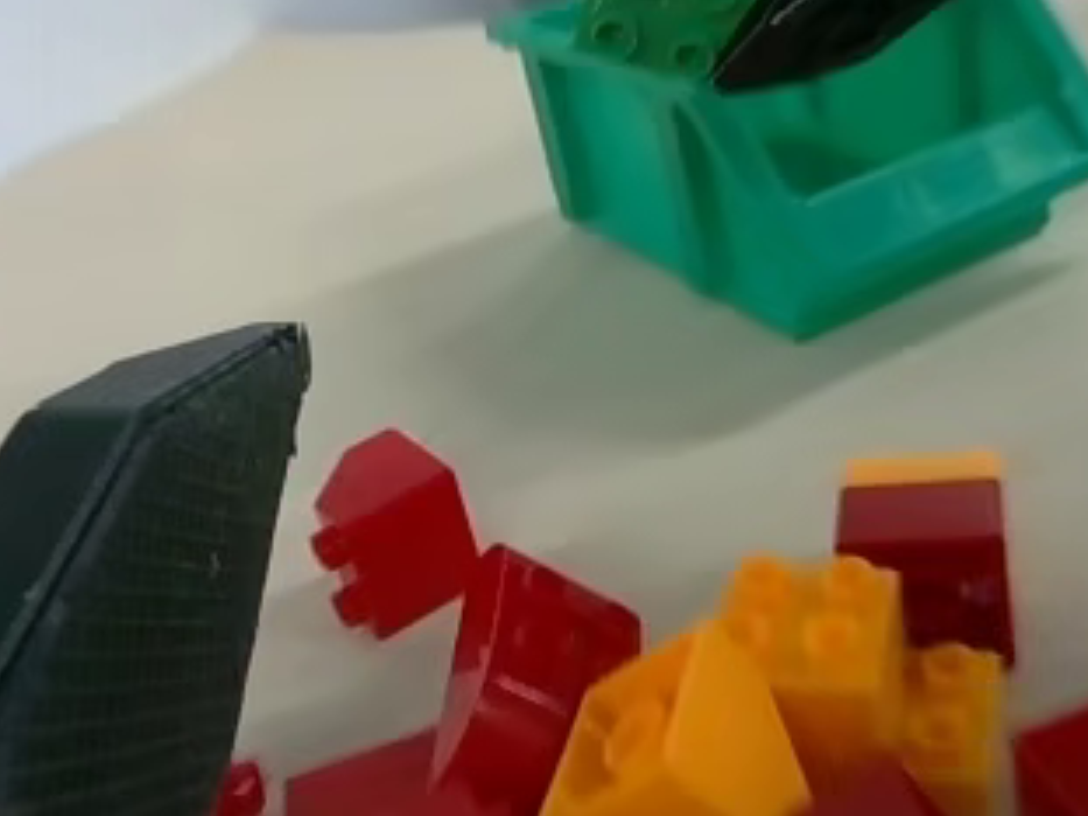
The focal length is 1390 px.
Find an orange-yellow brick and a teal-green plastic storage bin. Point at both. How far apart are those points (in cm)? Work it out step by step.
Orange-yellow brick: pixel (673, 796), depth ~ 19.4 cm
Teal-green plastic storage bin: pixel (806, 204), depth ~ 37.5 cm
Difference across the image ~ 10.2 cm
Depth difference = 37.5 - 19.4 = 18.1 cm
Straight-line distance = sqrt(difference across the image**2 + depth difference**2) = sqrt(10.2**2 + 18.1**2) = 20.8 cm
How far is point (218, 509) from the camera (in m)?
0.083
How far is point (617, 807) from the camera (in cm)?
19.6
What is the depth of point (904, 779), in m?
0.197
